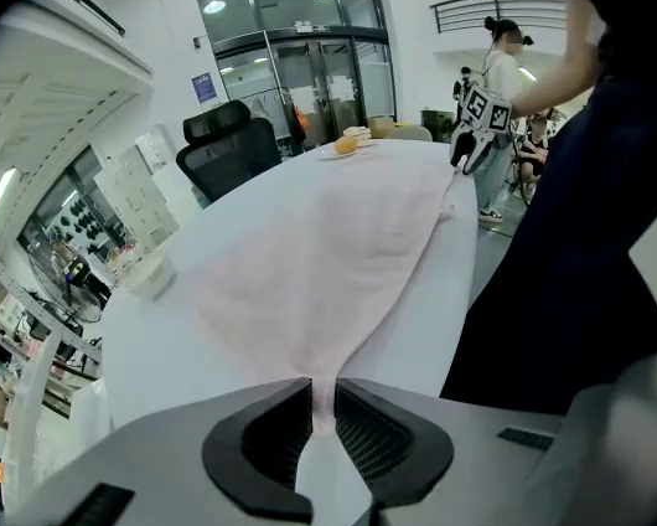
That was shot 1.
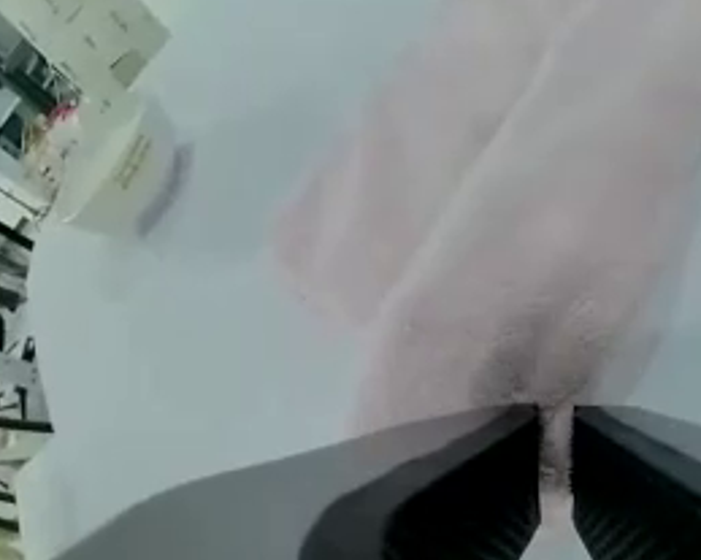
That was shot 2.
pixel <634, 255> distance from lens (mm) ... 111
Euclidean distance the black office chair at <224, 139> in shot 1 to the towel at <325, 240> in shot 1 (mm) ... 984
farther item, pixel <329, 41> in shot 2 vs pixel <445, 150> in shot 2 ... pixel <329, 41> in shot 2
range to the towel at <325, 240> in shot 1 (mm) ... 263
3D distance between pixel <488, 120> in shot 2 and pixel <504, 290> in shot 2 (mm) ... 78
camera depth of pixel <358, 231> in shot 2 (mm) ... 182
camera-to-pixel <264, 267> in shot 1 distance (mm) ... 248
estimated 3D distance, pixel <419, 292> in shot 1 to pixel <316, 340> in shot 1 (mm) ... 115
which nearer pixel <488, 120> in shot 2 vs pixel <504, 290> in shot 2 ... pixel <504, 290> in shot 2
